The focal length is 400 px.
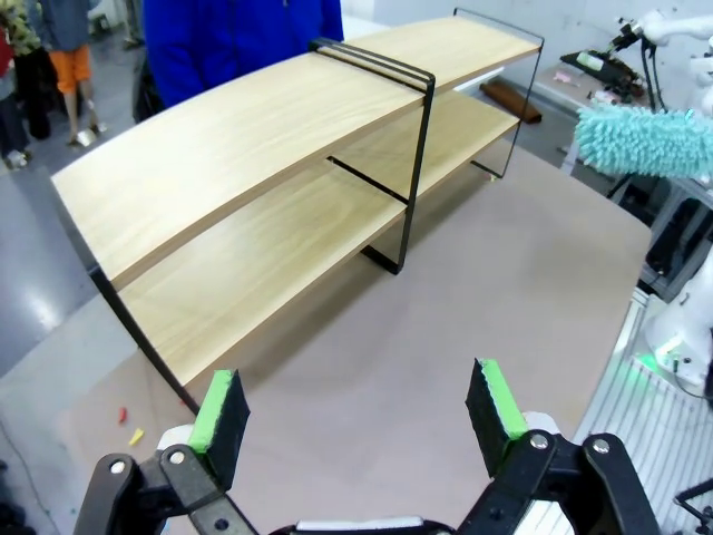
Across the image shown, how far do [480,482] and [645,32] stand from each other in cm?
186.6

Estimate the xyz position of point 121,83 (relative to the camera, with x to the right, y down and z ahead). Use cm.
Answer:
(-220.2, -178.6, 306.3)

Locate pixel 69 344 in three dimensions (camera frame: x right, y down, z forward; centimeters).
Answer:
(-60.8, 15.2, 69.9)

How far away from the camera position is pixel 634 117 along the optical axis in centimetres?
48.2

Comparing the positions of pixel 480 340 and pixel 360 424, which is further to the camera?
pixel 480 340

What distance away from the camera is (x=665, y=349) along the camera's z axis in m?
0.729

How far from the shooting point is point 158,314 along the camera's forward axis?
44.9cm

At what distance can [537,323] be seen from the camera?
0.657m

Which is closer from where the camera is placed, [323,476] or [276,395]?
[323,476]

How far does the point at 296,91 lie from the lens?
0.437 m

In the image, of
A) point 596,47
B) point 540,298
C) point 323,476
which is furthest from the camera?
point 596,47

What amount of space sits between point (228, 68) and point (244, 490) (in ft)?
2.527

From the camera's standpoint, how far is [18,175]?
220.8 centimetres

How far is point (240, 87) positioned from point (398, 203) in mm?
280

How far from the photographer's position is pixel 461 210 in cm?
82.7

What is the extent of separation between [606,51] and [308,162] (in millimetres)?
2734

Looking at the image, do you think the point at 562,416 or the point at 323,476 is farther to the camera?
the point at 562,416

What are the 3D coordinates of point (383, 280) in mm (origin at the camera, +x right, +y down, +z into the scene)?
(47, 12, 701)

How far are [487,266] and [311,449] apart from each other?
45.3 centimetres

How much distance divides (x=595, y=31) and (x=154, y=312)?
3.108m

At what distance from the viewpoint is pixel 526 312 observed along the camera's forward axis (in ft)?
2.200

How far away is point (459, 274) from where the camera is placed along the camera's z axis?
0.719 metres

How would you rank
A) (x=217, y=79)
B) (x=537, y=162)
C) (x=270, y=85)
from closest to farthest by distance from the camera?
(x=270, y=85) < (x=217, y=79) < (x=537, y=162)
